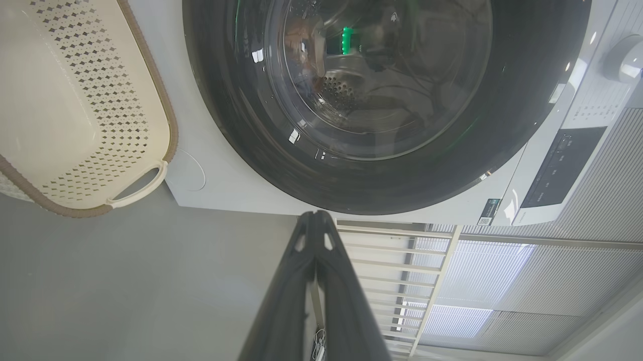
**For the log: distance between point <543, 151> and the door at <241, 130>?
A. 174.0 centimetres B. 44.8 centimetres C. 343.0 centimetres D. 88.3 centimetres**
B. 44.8 centimetres

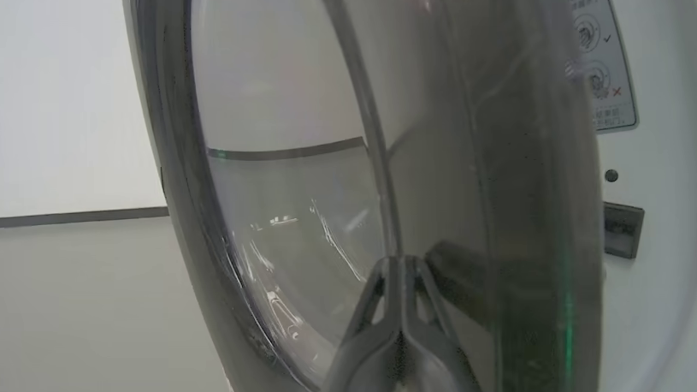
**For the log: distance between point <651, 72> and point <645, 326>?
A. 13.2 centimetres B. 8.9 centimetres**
B. 8.9 centimetres

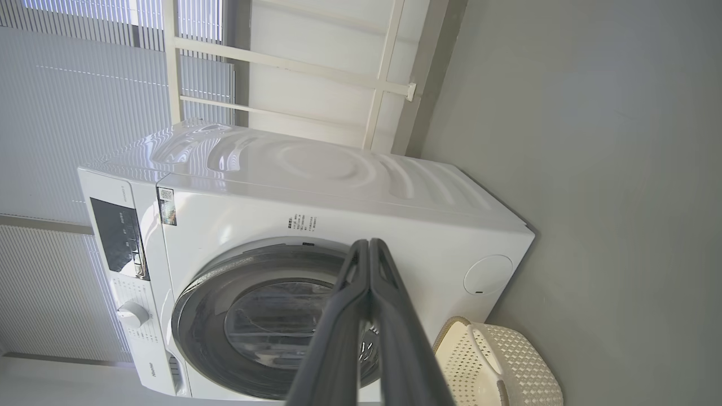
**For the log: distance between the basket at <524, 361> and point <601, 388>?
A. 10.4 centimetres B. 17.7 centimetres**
A. 10.4 centimetres

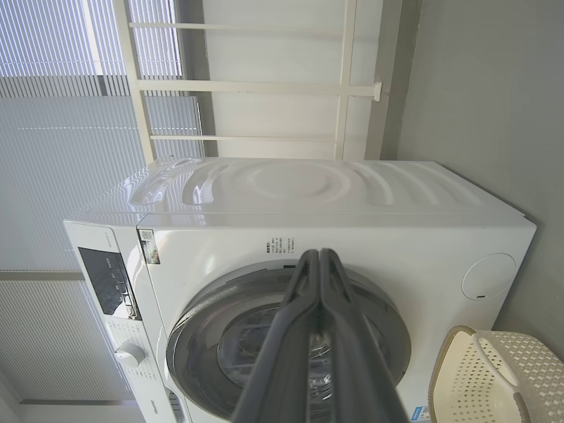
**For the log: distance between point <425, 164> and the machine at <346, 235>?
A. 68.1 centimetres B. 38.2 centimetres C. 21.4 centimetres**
B. 38.2 centimetres

